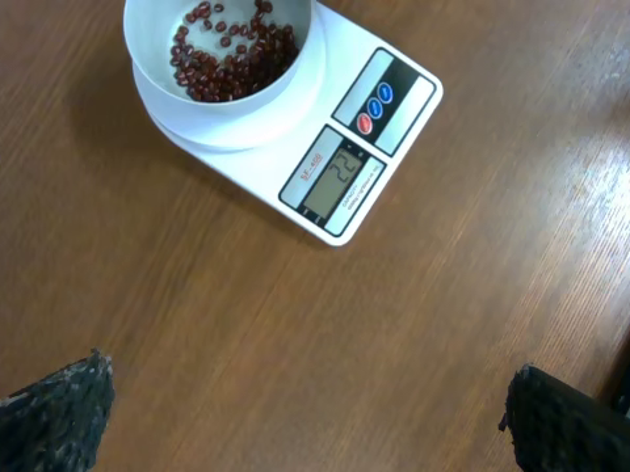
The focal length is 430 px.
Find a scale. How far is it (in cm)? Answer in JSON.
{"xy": [311, 151], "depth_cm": 31.9}
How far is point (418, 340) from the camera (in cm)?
32.2
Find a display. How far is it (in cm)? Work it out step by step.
Location: (344, 165)
Edge pixels: (313, 212), (351, 155)
Size in the image = sqrt((351 - 313)^2 + (212 - 155)^2) = 69 px
Real size ≈ 5.1 cm
Distance = focal length * real size / size in the image = 430 * 5.1 / 69 = 31.8 cm
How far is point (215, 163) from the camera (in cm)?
31.8
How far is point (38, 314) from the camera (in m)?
0.335
